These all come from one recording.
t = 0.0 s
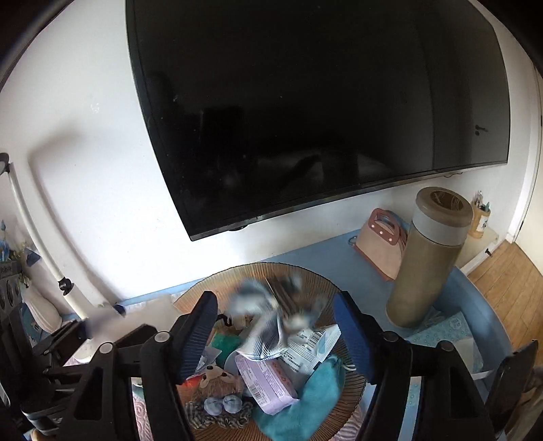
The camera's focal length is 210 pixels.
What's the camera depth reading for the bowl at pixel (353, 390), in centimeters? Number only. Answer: 16.0
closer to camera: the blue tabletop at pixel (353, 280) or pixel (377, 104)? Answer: pixel (377, 104)
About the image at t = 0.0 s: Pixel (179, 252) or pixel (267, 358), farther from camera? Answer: pixel (179, 252)
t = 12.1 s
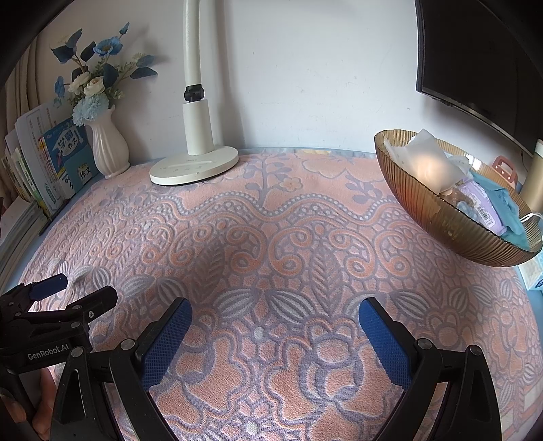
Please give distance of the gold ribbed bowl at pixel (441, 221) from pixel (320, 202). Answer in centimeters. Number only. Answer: 13.5
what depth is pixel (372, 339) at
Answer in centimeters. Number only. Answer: 9.0
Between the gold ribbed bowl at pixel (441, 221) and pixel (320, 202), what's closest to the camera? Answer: gold ribbed bowl at pixel (441, 221)
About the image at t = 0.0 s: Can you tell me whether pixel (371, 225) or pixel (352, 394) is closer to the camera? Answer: pixel (352, 394)
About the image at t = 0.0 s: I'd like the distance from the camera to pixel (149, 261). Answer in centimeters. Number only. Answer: 36.3
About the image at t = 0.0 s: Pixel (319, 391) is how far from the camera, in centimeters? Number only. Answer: 17.2
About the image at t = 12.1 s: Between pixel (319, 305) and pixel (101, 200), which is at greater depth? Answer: pixel (101, 200)
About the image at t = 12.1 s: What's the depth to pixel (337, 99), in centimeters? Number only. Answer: 30.0
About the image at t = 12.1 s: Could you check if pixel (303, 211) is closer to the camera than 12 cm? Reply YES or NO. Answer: NO
